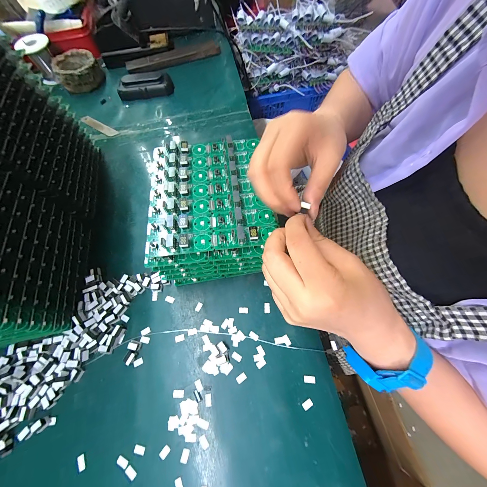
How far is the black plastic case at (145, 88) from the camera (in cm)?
43.9
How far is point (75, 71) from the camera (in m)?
0.44
